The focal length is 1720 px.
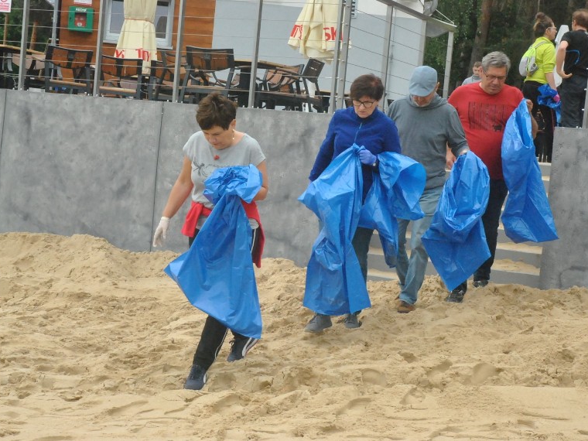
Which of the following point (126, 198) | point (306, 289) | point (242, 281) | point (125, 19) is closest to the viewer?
point (242, 281)

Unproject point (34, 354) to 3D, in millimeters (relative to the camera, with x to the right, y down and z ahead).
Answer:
(-1644, 850, 10918)

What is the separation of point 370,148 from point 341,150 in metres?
0.23

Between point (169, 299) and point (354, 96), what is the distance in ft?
13.0

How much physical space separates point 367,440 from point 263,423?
75cm

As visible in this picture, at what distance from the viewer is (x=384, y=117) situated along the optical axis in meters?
11.4

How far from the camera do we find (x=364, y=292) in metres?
11.0

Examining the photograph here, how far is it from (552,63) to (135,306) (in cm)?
678

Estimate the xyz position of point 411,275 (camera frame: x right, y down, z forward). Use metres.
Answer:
(0.84, 0.40, 12.32)

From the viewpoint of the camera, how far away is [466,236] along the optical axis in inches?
473

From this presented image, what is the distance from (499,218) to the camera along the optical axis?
13513 millimetres

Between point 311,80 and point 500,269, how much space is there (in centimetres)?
487

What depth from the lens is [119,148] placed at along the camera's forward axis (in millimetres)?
17497

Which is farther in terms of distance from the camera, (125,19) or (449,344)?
(125,19)

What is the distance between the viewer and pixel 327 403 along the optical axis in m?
8.91

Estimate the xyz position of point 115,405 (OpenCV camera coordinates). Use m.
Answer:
(-0.93, 0.97, 8.99)

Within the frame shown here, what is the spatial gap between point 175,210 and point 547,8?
34.8 metres

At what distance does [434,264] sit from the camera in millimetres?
12236

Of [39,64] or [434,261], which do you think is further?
[39,64]

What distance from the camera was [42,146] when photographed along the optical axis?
1811 cm

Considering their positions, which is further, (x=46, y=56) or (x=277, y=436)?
(x=46, y=56)

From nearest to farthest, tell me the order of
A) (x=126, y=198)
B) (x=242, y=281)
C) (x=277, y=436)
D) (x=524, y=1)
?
(x=277, y=436) → (x=242, y=281) → (x=126, y=198) → (x=524, y=1)

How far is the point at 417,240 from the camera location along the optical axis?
1230 centimetres
